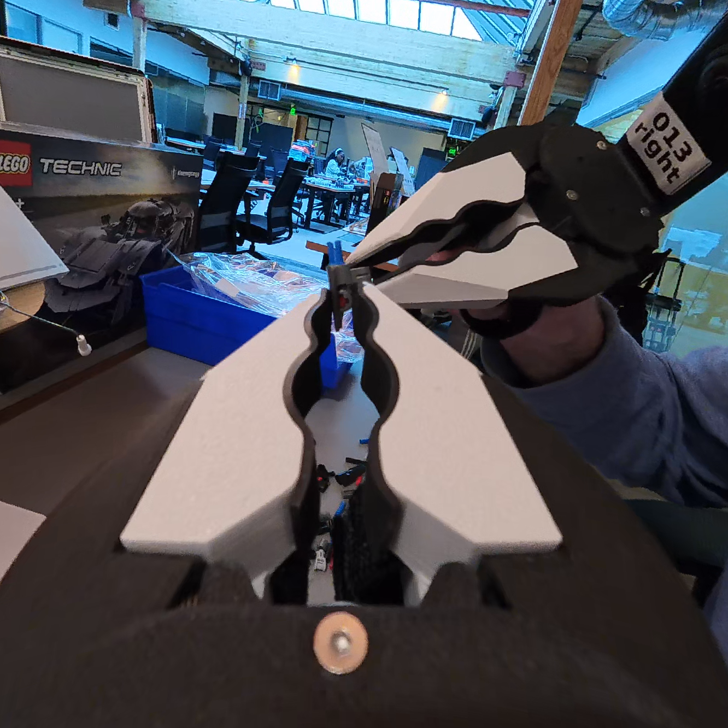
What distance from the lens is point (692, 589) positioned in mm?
472

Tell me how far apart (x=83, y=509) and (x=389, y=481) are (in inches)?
1.88

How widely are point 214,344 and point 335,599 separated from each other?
1.209 ft

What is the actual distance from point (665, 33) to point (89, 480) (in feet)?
17.506

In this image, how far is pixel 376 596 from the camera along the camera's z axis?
0.308 metres

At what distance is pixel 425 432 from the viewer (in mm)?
83

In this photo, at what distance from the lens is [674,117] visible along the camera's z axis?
0.618ft

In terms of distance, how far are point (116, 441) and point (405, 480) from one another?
0.437 metres

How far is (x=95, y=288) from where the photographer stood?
1.745ft

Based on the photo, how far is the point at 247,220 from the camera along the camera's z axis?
327.1cm

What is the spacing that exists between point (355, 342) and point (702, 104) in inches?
18.35

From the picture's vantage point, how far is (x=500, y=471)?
0.250 feet

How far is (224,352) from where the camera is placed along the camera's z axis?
58.9 cm

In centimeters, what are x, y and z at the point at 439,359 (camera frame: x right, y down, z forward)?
(1.7, -0.2, 10.0)

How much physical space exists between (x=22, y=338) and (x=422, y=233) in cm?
46.8

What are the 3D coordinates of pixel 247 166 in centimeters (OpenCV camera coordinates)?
(-66.0, -113.3, 239.4)

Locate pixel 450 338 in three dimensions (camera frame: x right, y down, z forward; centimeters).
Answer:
(20.8, -7.0, 108.6)

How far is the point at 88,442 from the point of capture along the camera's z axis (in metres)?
0.415
